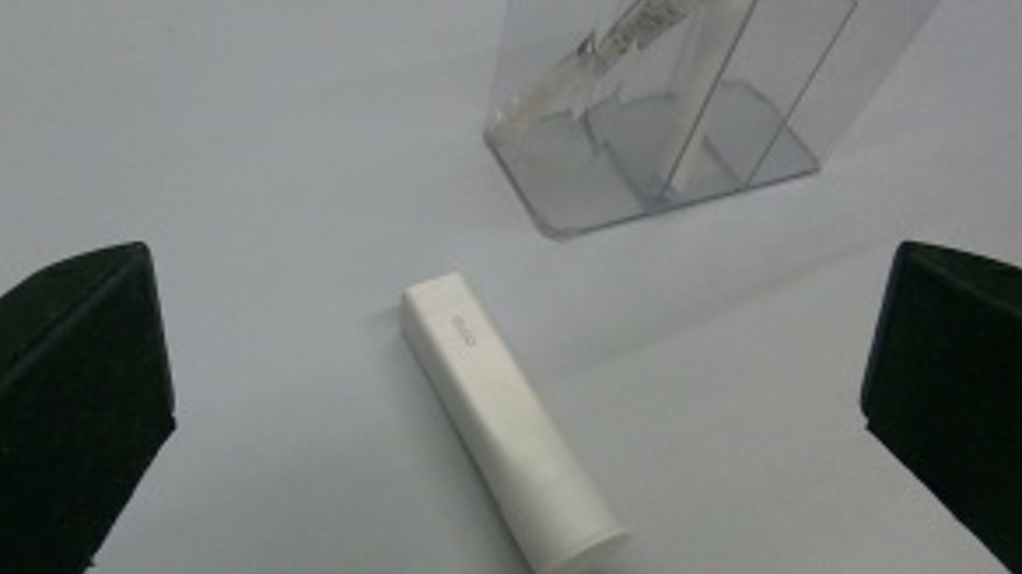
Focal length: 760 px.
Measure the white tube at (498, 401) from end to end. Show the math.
Real size ≈ 8.9 cm
Endpoints: (434, 280), (586, 568)
Size in the image = sqrt((586 - 434)^2 + (568 - 280)^2) = 326 px
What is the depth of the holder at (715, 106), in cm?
25.8
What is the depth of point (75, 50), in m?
0.296
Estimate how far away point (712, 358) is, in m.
0.243
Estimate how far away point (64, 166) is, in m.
0.260
